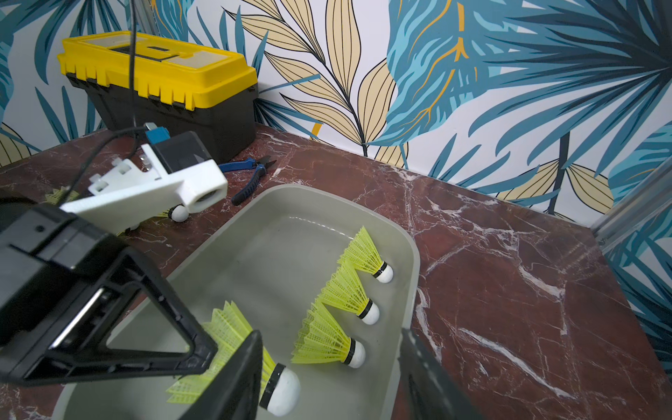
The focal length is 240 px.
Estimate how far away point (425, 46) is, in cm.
45.9
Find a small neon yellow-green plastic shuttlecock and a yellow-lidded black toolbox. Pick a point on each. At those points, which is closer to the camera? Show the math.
Small neon yellow-green plastic shuttlecock: pixel (344, 293), depth ≈ 29.1 cm
Yellow-lidded black toolbox: pixel (194, 82), depth ≈ 40.3 cm
Comparison: 29.1 < 40.3
Closer to the camera: small neon yellow-green plastic shuttlecock
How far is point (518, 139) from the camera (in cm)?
48.2
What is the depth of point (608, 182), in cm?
46.2
